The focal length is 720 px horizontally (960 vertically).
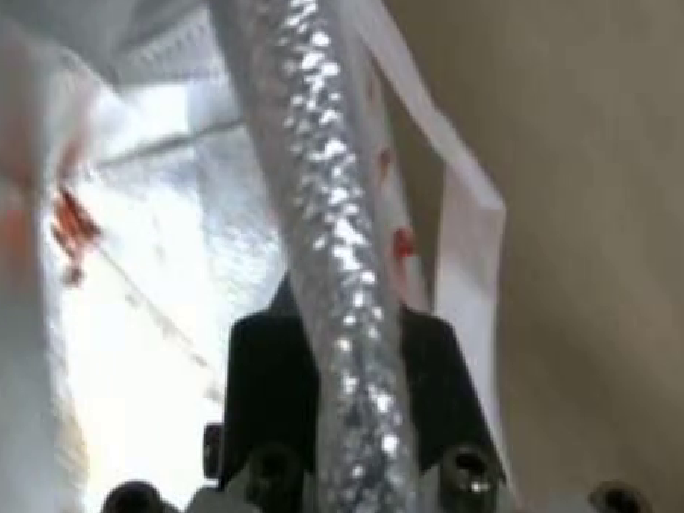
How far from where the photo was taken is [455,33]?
0.500 meters

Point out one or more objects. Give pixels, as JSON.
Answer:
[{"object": "woven edge strip", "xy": [312, 227]}]

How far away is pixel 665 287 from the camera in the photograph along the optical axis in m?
0.421

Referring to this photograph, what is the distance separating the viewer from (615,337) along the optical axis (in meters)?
0.408

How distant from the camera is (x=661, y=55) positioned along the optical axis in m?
0.494

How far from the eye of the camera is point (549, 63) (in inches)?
19.21

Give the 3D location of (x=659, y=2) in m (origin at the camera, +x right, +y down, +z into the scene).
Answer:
(0.216, -0.131, 0.515)

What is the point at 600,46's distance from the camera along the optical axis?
49.5 cm

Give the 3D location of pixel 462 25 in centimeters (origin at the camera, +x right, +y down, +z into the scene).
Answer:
(8.1, -11.9, 50.3)

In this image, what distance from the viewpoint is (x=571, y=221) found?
43.7cm

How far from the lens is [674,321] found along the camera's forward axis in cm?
41.3
